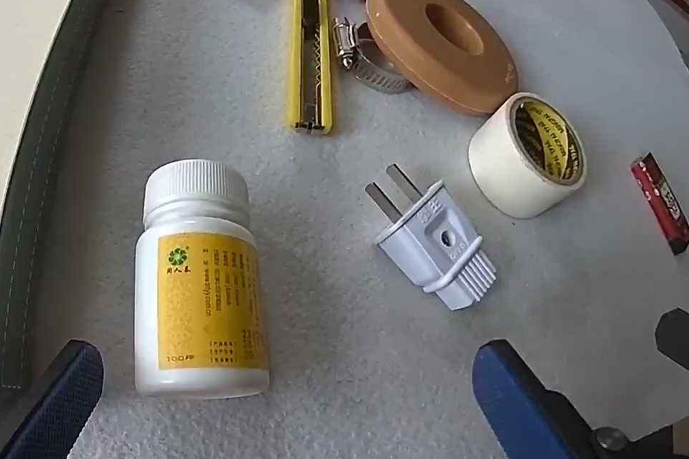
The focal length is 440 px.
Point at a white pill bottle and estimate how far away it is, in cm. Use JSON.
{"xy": [199, 323], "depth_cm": 9.8}
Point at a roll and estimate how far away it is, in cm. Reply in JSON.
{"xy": [527, 158], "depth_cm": 15.2}
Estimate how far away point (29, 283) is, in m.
0.12
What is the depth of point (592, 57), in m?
0.25
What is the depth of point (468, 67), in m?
0.17
